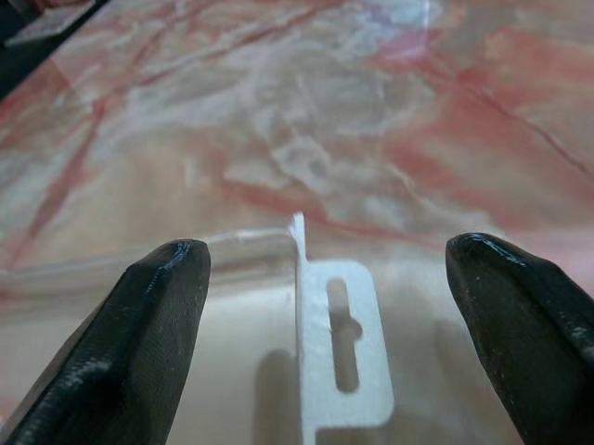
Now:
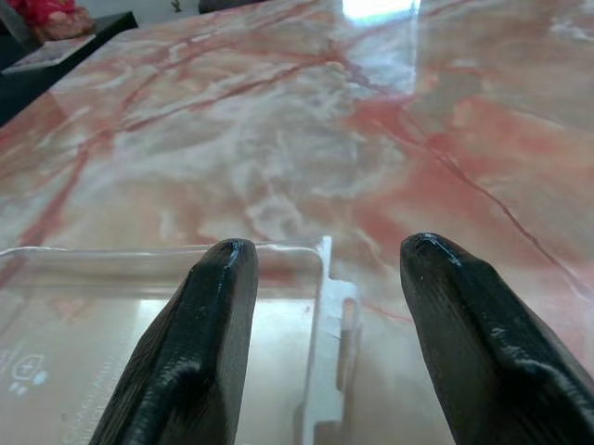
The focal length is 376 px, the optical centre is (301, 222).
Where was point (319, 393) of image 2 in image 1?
[362, 321]
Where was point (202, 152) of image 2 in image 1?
[220, 101]
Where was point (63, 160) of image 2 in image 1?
[79, 117]
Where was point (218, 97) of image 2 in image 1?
[232, 47]
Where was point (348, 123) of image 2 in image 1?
[372, 63]
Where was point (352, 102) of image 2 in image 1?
[374, 42]
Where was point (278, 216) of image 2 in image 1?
[305, 157]
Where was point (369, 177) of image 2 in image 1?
[398, 114]
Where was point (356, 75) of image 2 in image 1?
[377, 15]
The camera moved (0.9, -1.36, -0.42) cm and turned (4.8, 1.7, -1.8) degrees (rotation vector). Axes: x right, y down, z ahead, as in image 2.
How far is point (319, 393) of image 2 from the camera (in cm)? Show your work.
Match in image 1: (362, 321)
Lens distortion: small
Without the rotation = (362, 321) rotated by (-4.8, -1.7, 1.8) degrees = (348, 357)
Parallax in y = 357 − 393 = -36 px
Pixels from centre = 357 − 222 = 135 px
Depth = (focal length × move down − pixels from centre × move ahead) ÷ parallax = (376 × (-1.36) − 135 × (-0.42)) ÷ (-36) = (-511.36 − (-56.7)) ÷ (-36) = -454.66 ÷ (-36) = 12.6 cm
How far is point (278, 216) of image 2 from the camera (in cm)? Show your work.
Match in image 1: (305, 157)
Lens distortion: small
Without the rotation = (305, 157) rotated by (-4.8, -1.7, 1.8) degrees = (295, 189)
Parallax in y = 189 − 216 = -27 px
Pixels from centre = 189 − 222 = -33 px
Depth = (focal length × move down − pixels from centre × move ahead) ÷ parallax = (376 × (-1.36) − (-33) × (-0.42)) ÷ (-27) = (-511.36 − 13.86) ÷ (-27) = -525.22 ÷ (-27) = 19.5 cm
